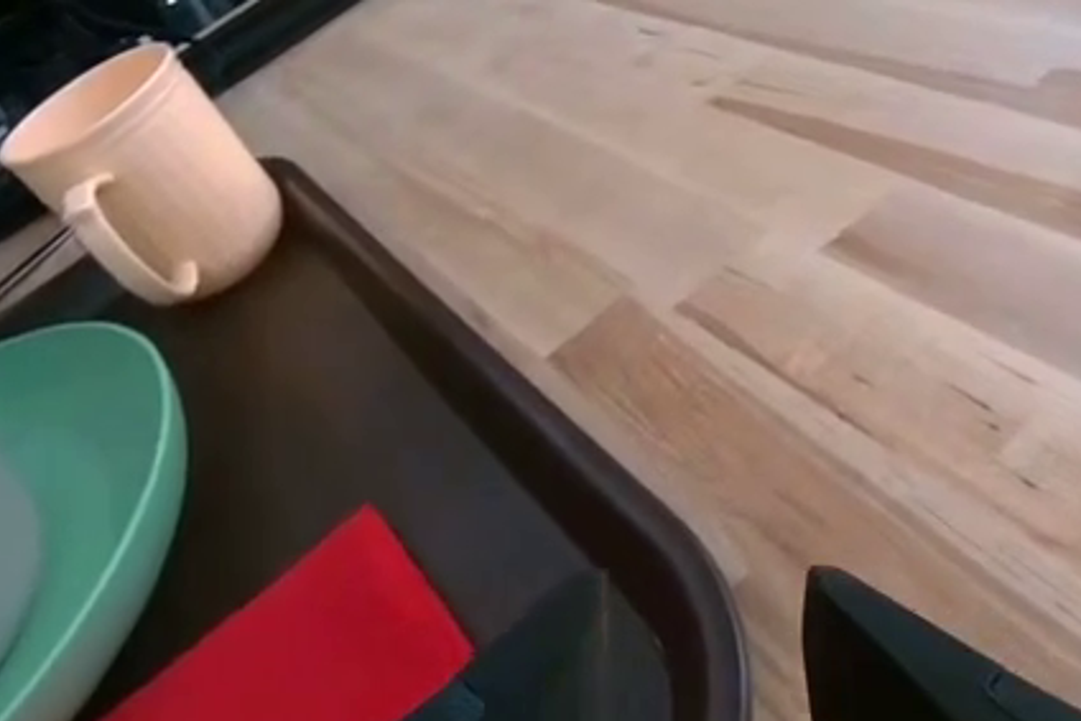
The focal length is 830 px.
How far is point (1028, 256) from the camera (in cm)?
24.1
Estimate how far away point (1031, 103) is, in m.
0.28
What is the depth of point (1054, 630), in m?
0.18
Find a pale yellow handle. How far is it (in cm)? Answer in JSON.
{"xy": [156, 289], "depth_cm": 35.7}
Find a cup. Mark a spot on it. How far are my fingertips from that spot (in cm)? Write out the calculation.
Where the fingertips would meet: pixel (702, 600), depth ≈ 10.9 cm
Cup: pixel (128, 154), depth ≈ 33.7 cm
Forward = object depth − fingertip depth = 33.7 − 10.9 = 22.8 cm
Right of the fingertips ≈ -21.4 cm
Down from the fingertips ≈ -14.4 cm
Distance = √(forward² + right² + down²) = √(22.8² + (-21.4)² + (-14.4)²) = 34.4 cm
